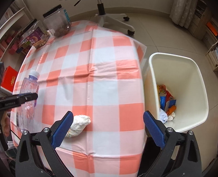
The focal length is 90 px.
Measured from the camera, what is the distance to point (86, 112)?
0.591 feet

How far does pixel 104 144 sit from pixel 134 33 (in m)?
0.797

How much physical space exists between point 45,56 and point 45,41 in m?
0.148

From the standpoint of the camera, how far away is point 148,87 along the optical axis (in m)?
0.207

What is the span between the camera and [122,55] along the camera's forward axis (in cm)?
22.2

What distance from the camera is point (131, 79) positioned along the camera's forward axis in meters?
0.195

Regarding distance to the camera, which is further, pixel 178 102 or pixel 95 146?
pixel 178 102

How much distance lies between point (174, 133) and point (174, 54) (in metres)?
0.738

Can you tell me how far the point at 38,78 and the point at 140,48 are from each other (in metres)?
0.406

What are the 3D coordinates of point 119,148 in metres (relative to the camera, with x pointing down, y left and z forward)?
(0.123, -0.020, 0.146)

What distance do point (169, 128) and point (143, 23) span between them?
103.9 cm

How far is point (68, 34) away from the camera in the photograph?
11.92 inches

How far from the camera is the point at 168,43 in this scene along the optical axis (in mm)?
560

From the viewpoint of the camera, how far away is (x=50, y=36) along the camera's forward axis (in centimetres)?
34.2

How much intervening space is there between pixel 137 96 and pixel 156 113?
0.059m

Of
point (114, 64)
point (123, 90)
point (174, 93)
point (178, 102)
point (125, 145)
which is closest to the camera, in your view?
point (125, 145)

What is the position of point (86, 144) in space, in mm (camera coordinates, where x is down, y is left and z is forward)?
(122, 48, 153)

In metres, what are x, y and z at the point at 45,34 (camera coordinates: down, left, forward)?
(-0.294, 0.347, 0.305)

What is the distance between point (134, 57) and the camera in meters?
0.217

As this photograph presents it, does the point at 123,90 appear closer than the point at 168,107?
Yes

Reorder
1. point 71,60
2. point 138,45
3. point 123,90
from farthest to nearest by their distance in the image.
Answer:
1. point 138,45
2. point 71,60
3. point 123,90

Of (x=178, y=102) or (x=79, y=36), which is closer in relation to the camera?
(x=79, y=36)

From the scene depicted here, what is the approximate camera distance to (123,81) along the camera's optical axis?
19.5 cm
